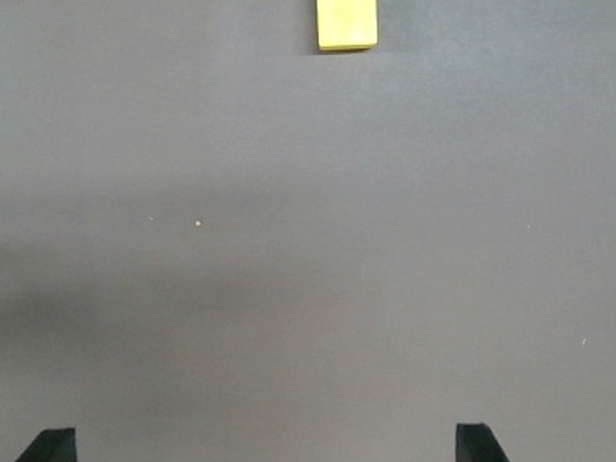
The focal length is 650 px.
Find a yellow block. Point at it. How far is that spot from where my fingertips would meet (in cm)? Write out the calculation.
Where the fingertips would meet: pixel (267, 437), depth: about 16.4 cm
Yellow block: pixel (347, 25), depth: about 54.1 cm
Forward = object depth - fingertip depth = 54.1 - 16.4 = 37.7 cm
Right of the fingertips: about 4.3 cm
Down from the fingertips: about -20.9 cm
Total distance = sqrt(forward^2 + right^2 + down^2) = sqrt(37.7^2 + 4.3^2 + (-20.9)^2) = 43.3 cm
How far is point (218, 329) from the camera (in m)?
0.634
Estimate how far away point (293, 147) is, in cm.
60.6
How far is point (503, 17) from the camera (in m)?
0.584
